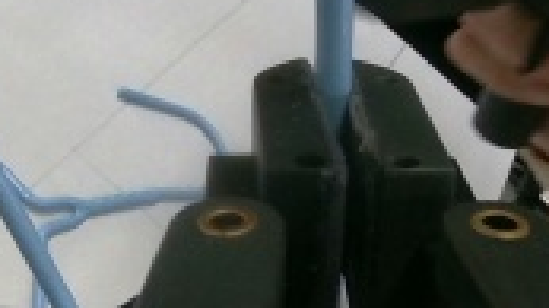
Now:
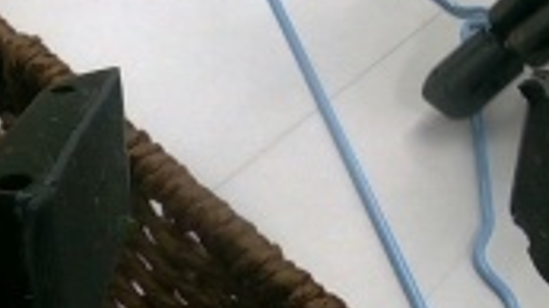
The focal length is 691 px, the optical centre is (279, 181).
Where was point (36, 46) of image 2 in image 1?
out of view
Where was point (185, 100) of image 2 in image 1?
out of view
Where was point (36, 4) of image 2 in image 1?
out of view
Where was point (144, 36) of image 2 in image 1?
out of view
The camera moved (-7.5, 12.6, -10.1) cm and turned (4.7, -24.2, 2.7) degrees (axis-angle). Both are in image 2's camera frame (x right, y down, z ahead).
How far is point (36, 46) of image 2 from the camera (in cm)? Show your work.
Same point in image 1: out of view, so can't triangulate
Estimated depth ≈ 16.1 cm
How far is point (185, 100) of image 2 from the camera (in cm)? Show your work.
Same point in image 1: out of view, so can't triangulate
Estimated depth ≈ 30.7 cm
